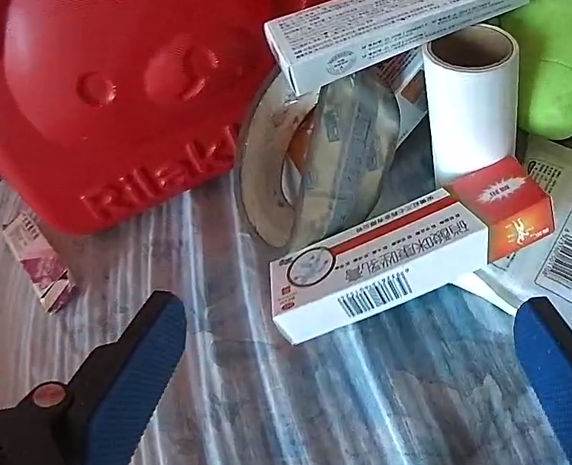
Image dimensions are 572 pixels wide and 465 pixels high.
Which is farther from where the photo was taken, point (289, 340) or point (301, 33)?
point (289, 340)

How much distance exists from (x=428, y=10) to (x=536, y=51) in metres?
0.07

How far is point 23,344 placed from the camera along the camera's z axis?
277mm

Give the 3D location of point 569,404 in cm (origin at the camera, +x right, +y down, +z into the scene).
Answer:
(5.5, 3.7, 7.7)

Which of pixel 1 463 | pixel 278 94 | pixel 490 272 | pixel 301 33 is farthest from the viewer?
pixel 278 94

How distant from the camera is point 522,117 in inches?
8.57

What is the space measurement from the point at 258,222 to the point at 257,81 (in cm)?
7.4

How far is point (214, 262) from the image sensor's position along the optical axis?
0.28m

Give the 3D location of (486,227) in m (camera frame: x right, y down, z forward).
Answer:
(0.084, -0.001, 0.186)

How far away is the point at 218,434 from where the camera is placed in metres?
0.21

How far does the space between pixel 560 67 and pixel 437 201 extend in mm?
95

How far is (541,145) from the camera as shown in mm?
234

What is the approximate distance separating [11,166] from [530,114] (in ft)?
0.95

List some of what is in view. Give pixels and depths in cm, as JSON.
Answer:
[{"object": "red bear case", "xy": [150, 22], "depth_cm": 19.3}]

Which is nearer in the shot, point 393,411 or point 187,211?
point 393,411

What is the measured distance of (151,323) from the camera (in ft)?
0.34

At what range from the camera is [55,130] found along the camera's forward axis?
0.732 ft

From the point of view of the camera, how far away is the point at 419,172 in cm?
27.0
